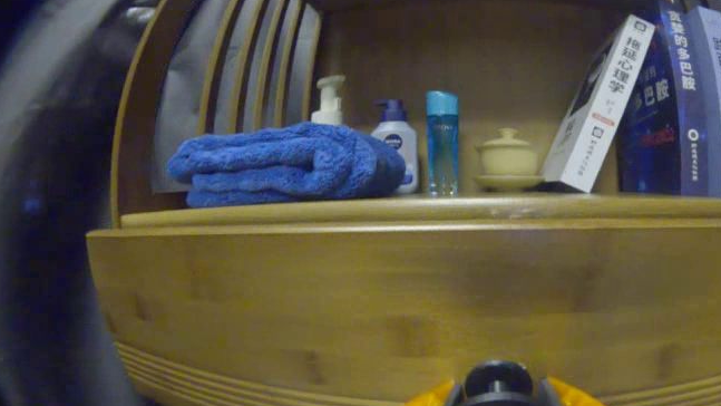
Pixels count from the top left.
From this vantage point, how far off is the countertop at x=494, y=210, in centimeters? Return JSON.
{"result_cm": 16.0}
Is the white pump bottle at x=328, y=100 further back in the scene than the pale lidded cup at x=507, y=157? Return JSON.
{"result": true}
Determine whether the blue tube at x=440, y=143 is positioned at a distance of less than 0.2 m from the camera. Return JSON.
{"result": false}
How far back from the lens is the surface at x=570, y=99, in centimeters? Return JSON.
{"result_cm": 46.1}
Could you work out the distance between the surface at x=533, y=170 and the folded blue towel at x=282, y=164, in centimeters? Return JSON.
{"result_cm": 28.8}
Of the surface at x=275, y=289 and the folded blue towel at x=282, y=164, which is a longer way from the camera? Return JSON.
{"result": "folded blue towel at x=282, y=164"}
